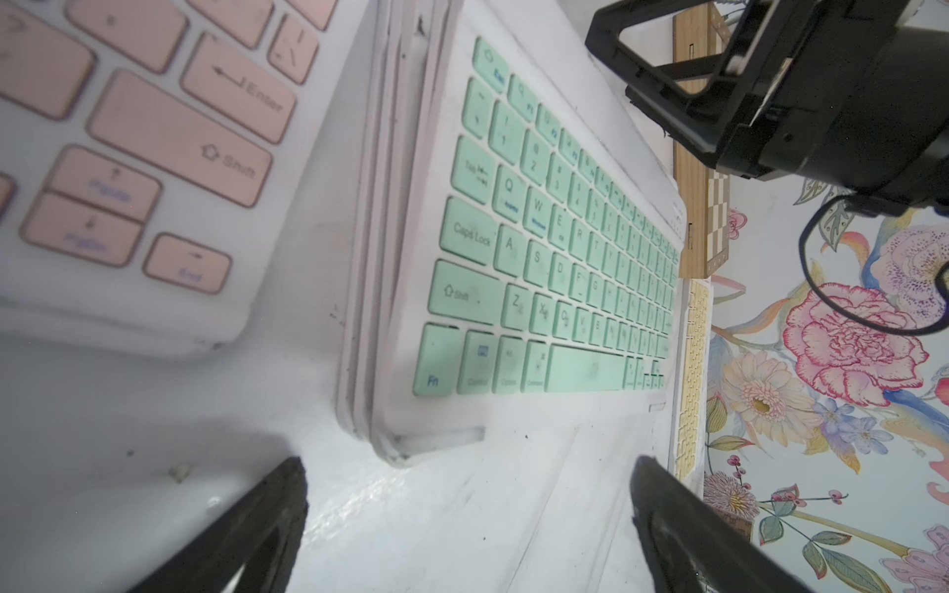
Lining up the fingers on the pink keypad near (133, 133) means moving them 6.8 cm to the left and 8.4 cm up.
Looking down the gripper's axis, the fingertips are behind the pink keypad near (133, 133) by 1.1 cm.
